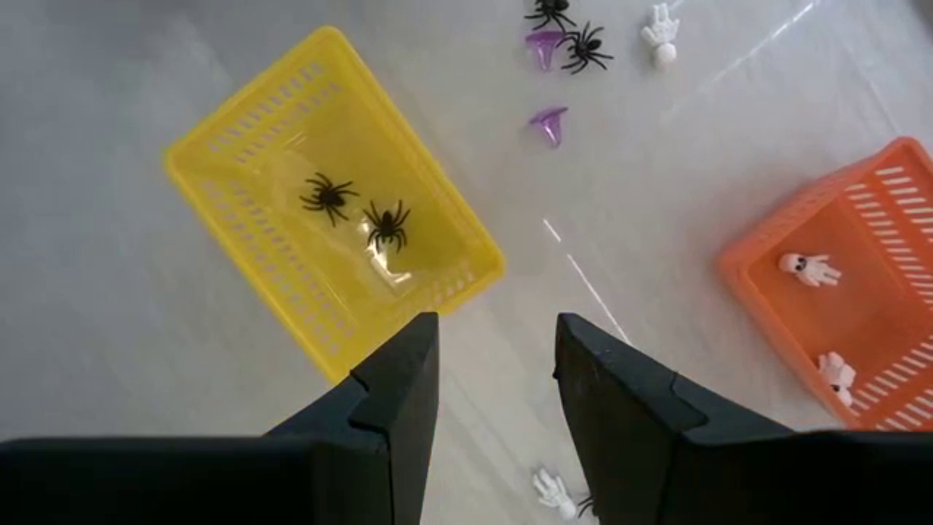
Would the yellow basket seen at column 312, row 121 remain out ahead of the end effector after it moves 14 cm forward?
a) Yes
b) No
a
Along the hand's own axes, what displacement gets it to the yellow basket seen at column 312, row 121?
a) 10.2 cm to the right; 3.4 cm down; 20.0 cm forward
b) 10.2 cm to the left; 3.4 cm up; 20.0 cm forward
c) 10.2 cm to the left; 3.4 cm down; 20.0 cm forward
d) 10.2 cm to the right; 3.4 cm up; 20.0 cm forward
b
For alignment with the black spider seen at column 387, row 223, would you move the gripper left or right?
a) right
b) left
b
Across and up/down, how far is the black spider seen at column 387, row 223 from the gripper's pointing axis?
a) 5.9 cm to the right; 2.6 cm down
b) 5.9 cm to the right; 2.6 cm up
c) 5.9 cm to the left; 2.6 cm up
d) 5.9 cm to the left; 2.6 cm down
d
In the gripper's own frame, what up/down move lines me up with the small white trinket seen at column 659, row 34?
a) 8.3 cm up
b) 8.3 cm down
a
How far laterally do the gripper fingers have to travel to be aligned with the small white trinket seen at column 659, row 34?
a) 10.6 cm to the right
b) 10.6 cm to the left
a
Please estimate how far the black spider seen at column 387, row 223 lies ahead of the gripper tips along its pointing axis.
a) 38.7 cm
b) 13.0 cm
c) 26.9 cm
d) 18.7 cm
d
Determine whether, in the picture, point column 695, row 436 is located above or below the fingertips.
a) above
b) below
b
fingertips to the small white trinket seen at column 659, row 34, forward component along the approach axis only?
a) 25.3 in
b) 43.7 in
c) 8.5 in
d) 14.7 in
c
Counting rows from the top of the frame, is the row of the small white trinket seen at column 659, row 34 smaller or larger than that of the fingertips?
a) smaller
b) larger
a
